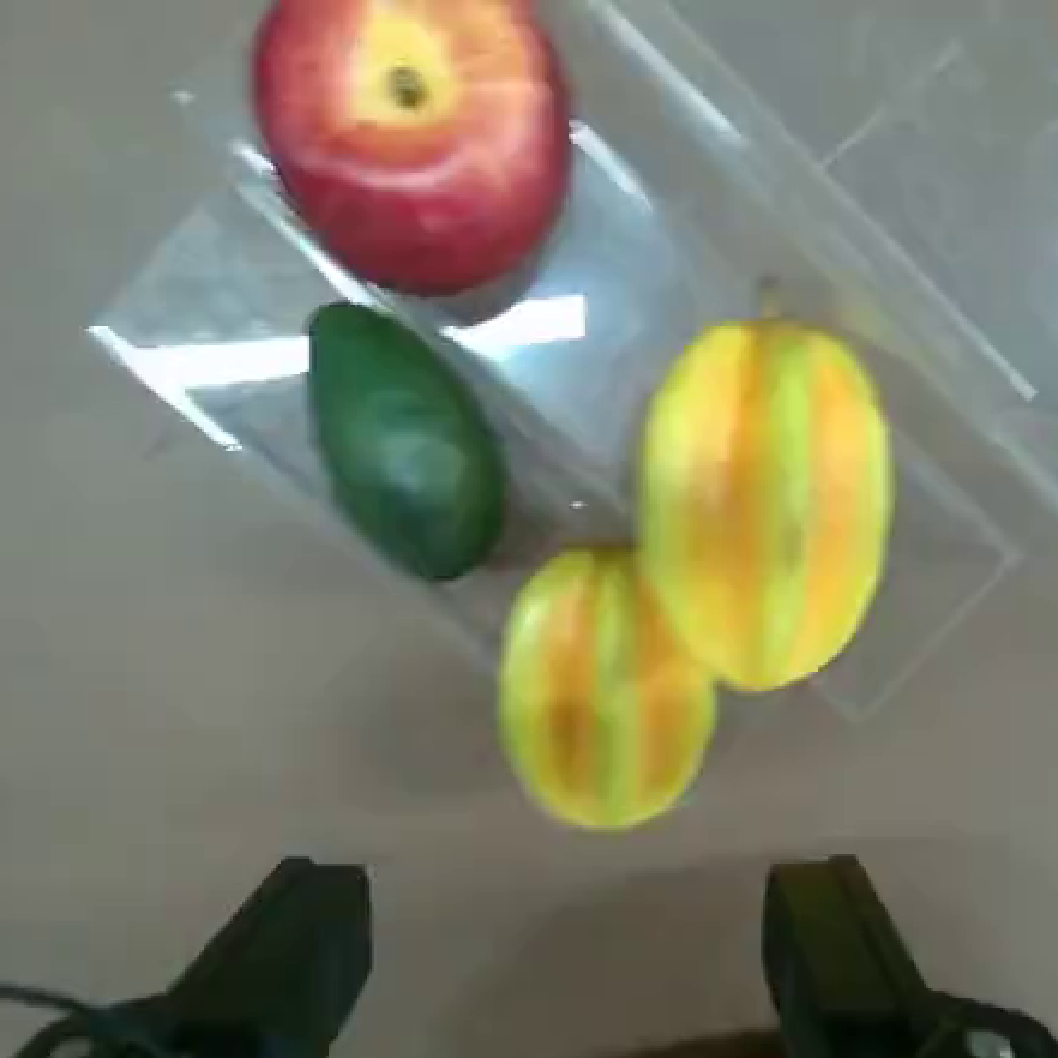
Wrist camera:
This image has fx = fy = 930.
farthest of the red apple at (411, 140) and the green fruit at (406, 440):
The green fruit
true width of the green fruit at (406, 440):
5 cm
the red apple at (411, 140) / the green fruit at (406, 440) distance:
10 cm
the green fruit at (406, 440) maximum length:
10 cm
